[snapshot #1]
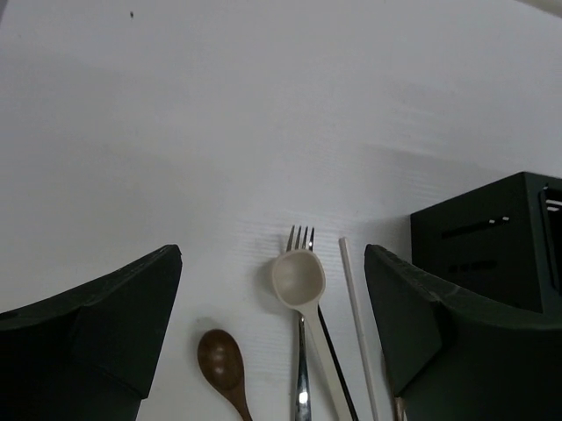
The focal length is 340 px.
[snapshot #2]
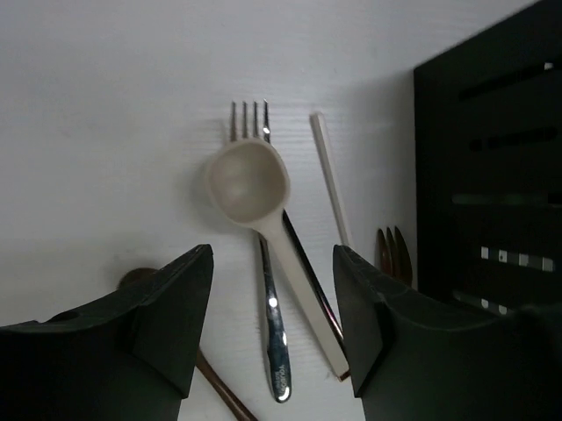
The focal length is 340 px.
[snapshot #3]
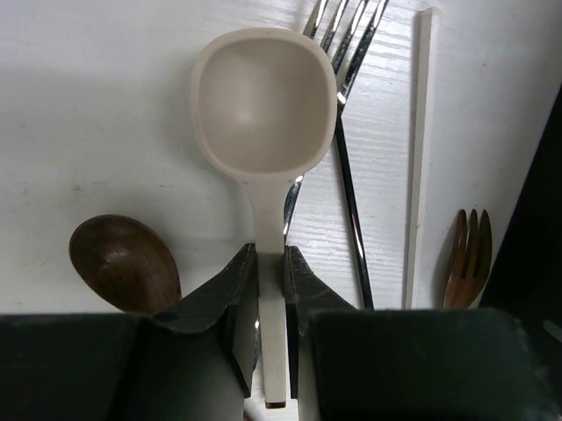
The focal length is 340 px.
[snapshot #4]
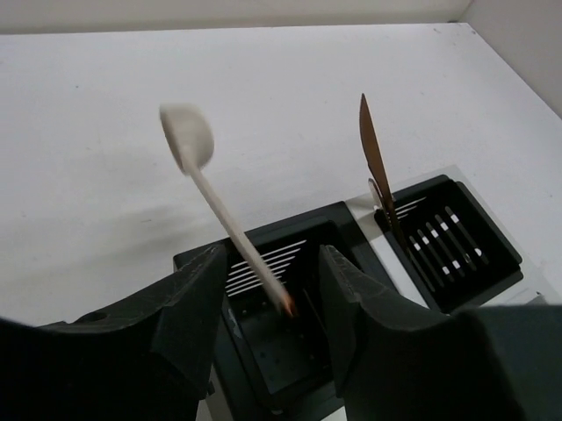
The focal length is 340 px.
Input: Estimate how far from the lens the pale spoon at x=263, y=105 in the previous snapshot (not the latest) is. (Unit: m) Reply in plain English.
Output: That's 0.116 meters.
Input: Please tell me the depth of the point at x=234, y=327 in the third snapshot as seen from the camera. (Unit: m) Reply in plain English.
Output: Its depth is about 0.079 meters.
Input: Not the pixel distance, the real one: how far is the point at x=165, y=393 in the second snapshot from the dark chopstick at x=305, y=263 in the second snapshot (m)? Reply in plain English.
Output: Approximately 0.142 meters.
